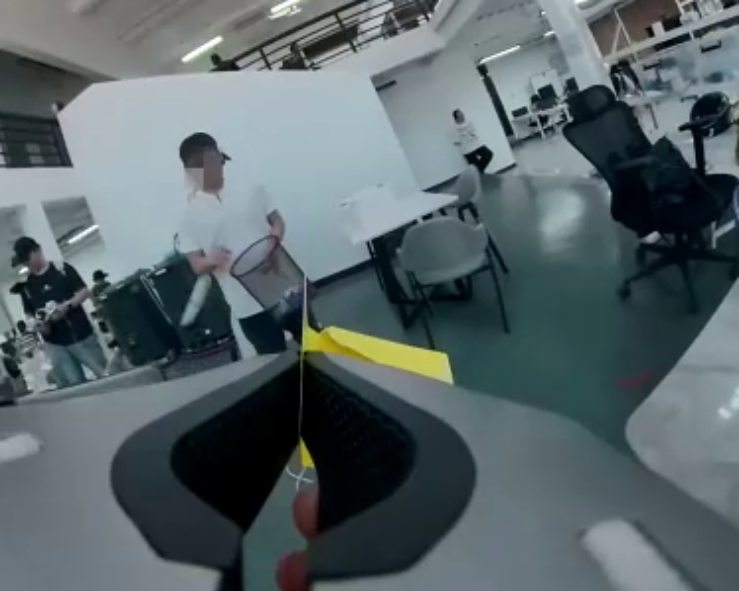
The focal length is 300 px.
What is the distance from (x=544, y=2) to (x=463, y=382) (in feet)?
10.05

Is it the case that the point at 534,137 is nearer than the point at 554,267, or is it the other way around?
the point at 554,267

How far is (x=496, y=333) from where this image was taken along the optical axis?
1.68 meters

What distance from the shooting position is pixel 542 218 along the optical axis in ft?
8.65

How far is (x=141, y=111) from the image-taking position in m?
2.23

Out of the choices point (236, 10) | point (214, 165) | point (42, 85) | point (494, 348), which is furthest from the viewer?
point (236, 10)

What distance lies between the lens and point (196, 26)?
4072 millimetres

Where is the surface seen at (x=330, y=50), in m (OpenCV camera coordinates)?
(-0.479, -3.842, 3.678)

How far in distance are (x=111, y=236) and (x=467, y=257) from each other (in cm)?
372.9

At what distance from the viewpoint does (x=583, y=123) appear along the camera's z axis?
4.332 feet

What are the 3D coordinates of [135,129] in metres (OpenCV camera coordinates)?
(-2.572, -1.706, 2.298)

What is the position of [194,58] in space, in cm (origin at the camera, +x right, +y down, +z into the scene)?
(-414.1, -557.4, 486.6)

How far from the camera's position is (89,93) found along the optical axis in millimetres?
2019

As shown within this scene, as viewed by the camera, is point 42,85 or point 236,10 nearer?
point 42,85

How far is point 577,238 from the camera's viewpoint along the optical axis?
2.07m

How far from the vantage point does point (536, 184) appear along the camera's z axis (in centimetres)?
350.6

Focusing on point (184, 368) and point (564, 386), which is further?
point (184, 368)

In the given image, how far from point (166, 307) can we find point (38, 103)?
5.07 m

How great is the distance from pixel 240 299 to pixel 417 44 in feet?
14.62

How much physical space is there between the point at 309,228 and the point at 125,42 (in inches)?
238.68

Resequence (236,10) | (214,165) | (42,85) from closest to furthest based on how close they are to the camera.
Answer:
(214,165), (42,85), (236,10)

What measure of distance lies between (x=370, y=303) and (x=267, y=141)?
1891mm

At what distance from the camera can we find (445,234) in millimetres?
1370
